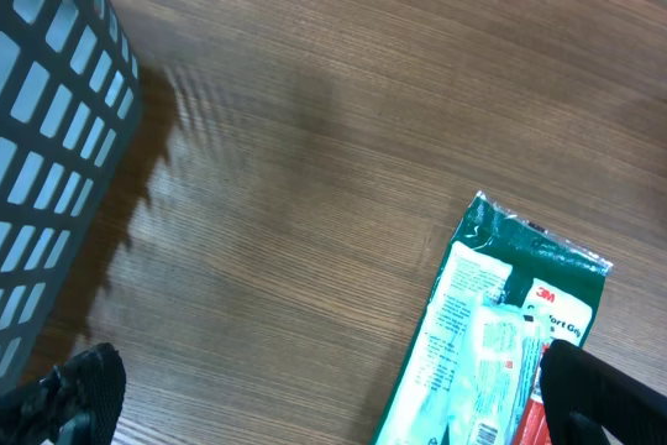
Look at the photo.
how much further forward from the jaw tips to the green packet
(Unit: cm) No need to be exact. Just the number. 21
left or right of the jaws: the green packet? right
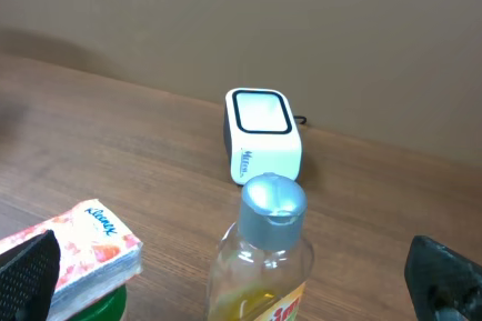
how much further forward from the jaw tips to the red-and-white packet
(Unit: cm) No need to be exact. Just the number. 8
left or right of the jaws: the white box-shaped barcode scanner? right
